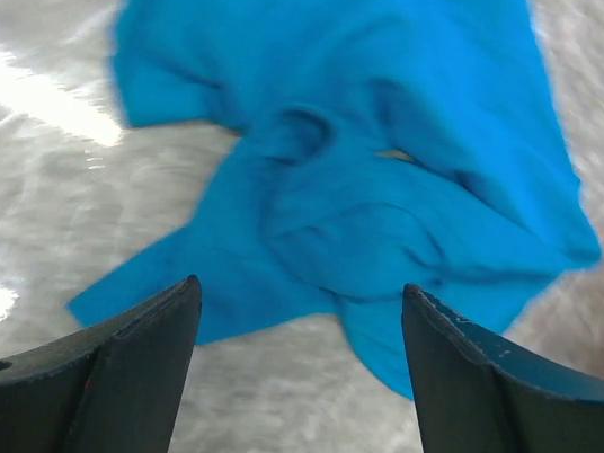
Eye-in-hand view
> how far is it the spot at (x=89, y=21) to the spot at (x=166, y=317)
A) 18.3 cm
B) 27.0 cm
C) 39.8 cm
A) 18.3 cm
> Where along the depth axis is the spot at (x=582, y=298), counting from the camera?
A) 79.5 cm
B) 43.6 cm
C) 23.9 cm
B) 43.6 cm
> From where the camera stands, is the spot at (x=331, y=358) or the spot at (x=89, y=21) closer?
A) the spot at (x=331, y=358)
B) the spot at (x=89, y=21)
B) the spot at (x=89, y=21)
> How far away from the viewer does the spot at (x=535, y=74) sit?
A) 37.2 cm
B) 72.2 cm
A) 37.2 cm
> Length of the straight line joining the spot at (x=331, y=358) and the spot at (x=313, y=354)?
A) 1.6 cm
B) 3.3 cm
A) 1.6 cm
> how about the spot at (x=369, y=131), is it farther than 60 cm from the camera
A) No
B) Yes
A) No
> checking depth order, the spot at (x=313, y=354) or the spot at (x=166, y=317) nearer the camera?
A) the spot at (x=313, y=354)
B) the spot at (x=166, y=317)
B) the spot at (x=166, y=317)
